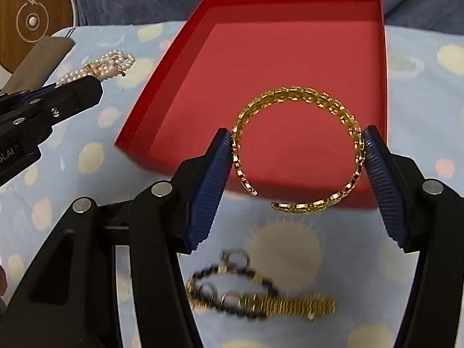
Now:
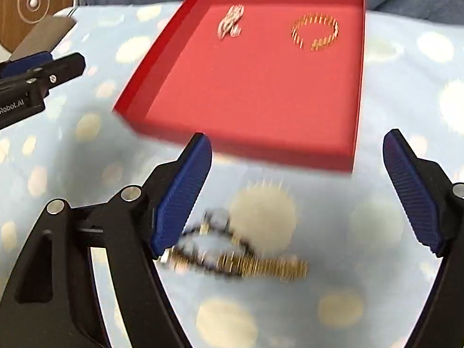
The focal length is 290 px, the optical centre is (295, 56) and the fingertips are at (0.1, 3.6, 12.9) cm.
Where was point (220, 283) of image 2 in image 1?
[243, 323]
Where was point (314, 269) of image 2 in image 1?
[342, 306]
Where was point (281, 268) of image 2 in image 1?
[307, 306]
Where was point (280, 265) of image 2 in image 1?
[306, 303]
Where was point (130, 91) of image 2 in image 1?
[133, 122]
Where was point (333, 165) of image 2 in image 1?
[357, 201]
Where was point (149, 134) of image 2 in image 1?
[152, 169]
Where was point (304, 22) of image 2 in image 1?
[317, 39]
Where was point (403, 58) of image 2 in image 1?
[424, 73]
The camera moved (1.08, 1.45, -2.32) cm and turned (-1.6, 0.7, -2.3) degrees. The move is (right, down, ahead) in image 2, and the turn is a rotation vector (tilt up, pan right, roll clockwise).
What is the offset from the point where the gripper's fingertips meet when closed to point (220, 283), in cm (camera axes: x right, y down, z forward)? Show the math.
In image 1: (243, 323)
Lens distortion: too large to triangulate
Depth ~ 17.4 cm
Right of the camera ~ -6.0 cm
Down from the camera ~ 18.3 cm
Offset = (right, down, depth) - fingertips = (-6.0, 18.3, 17.4) - (0.1, 3.6, 12.9) = (-6.1, 14.7, 4.5) cm
Would the fingertips close on that exact spot? no
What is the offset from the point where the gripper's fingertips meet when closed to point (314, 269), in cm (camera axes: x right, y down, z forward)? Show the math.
In image 1: (342, 306)
Lens distortion: too large to triangulate
Depth ~ 18.0 cm
Right of the camera ~ 1.5 cm
Down from the camera ~ 16.5 cm
Offset = (right, down, depth) - fingertips = (1.5, 16.5, 18.0) - (0.1, 3.6, 12.9) = (1.4, 12.9, 5.1) cm
Would the fingertips close on that exact spot? no
